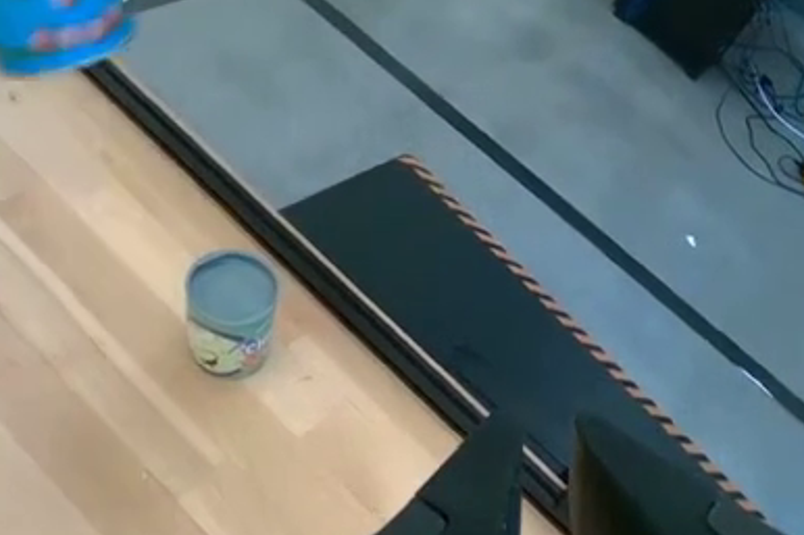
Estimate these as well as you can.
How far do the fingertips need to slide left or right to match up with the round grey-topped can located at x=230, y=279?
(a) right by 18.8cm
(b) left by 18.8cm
(b)
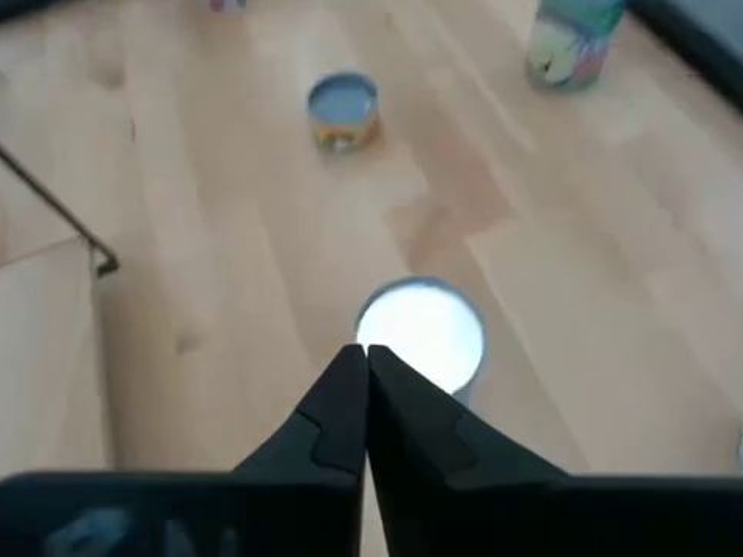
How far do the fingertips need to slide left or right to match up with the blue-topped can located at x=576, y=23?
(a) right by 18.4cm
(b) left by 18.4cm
(a)
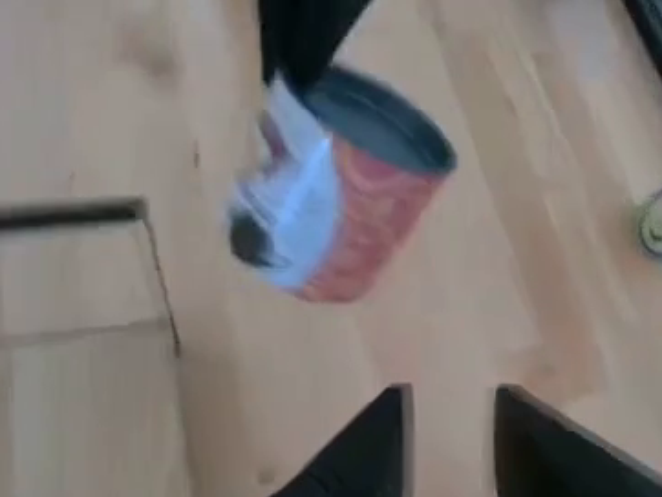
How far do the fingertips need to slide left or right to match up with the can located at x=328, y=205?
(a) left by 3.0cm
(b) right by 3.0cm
(a)
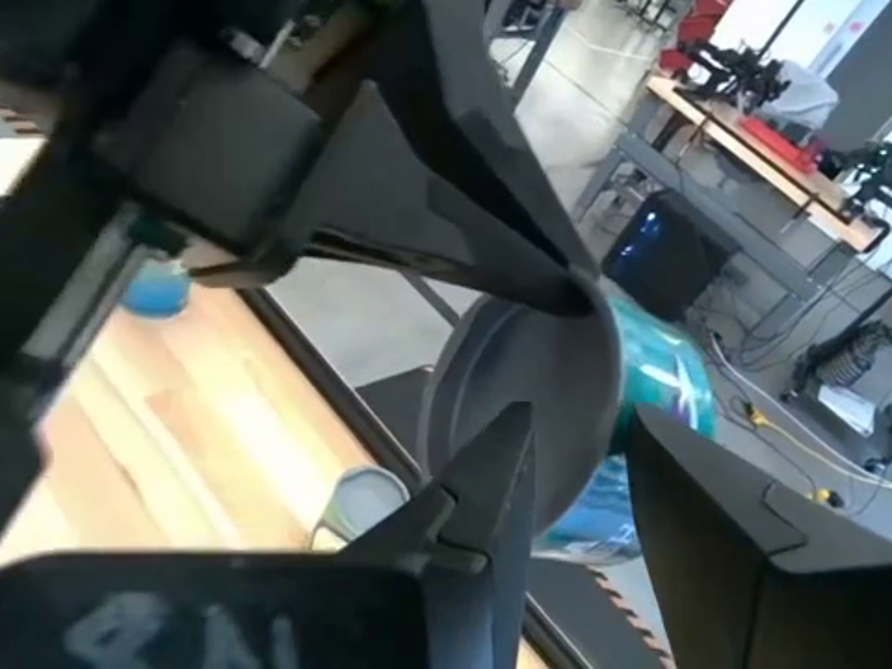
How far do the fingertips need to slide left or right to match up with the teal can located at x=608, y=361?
Right by 0.9cm.
